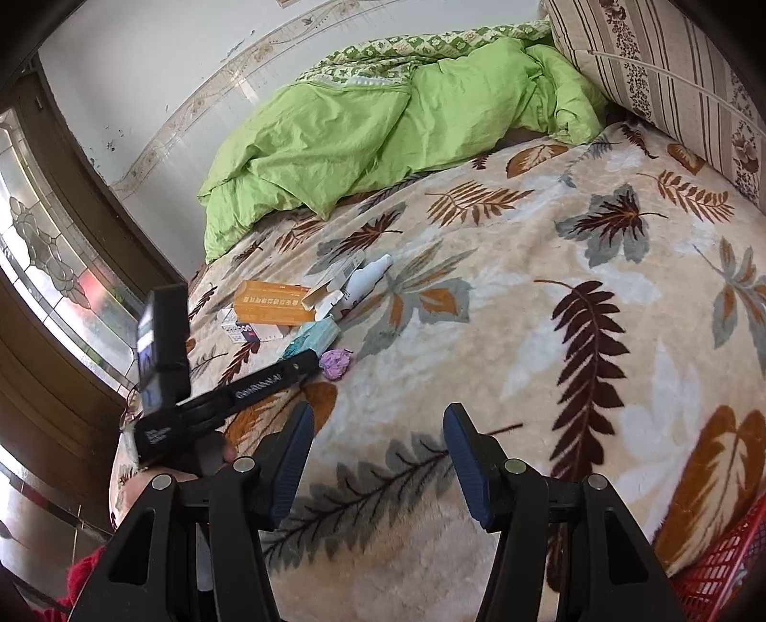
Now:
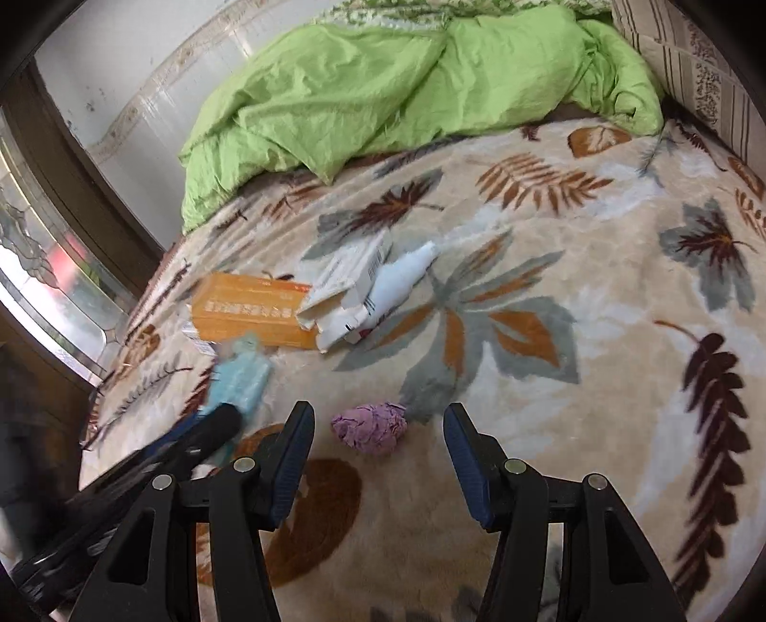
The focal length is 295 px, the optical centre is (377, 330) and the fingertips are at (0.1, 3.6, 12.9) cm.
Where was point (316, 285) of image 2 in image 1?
[314, 286]
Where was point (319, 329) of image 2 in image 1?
[316, 310]
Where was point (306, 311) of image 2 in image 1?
[306, 298]
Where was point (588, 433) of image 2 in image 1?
[473, 347]
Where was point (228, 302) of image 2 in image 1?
[257, 297]
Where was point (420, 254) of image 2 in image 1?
[379, 262]
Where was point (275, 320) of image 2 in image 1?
[287, 306]
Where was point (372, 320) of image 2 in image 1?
[348, 303]
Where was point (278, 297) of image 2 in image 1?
[290, 294]
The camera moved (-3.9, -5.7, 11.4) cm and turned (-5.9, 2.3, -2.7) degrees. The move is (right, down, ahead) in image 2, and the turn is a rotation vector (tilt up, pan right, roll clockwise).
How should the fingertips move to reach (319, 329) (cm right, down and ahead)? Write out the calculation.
In image 1: (316, 310)
Lens distortion: small
Corrected for the turn = (316, 310) rotated by (5.9, -2.3, 2.7) degrees = (304, 276)
Parallax in y = 276 − 329 = -53 px
Pixels from centre = 276 − 330 = -54 px
Depth = (focal length × move down − pixels from centre × move ahead) ÷ parallax = (295 × (-5.7) − (-54) × 11.4) ÷ (-53) = (-1681.5 − (-615.6)) ÷ (-53) = -1065.9 ÷ (-53) = 20.1 cm
Right of the camera = (x − centre x) × depth ÷ focal length = (319 − 377) × 20.1 ÷ 295 = -4.0 cm
Down from the camera = (y − centre y) × depth ÷ focal length = (329 − 330) × 20.1 ÷ 295 = -0.1 cm
Offset = (right, down, depth) − fingertips = (-4.0, -0.1, 20.1) − (0.1, 3.6, 12.9) = (-4.1, -3.7, 7.2) cm
Would closing now pinch that exact spot? no
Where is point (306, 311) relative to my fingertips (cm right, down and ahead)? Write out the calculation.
In image 1: (306, 298)
Lens distortion: small
Corrected for the turn = (306, 298) rotated by (5.9, -2.3, 2.7) degrees = (294, 263)
Parallax in y = 263 − 311 = -48 px
Pixels from centre = 263 − 330 = -67 px
Depth = (focal length × move down − pixels from centre × move ahead) ÷ parallax = (295 × (-5.7) − (-67) × 11.4) ÷ (-48) = (-1681.5 − (-763.8)) ÷ (-48) = -917.7 ÷ (-48) = 19.1 cm
Right of the camera = (x − centre x) × depth ÷ focal length = (306 − 377) × 19.1 ÷ 295 = -4.6 cm
Down from the camera = (y − centre y) × depth ÷ focal length = (311 − 330) × 19.1 ÷ 295 = -1.2 cm
Offset = (right, down, depth) − fingertips = (-4.6, -1.2, 19.1) − (0.1, 3.6, 12.9) = (-4.7, -4.8, 6.2) cm
Would closing now pinch that exact spot? no
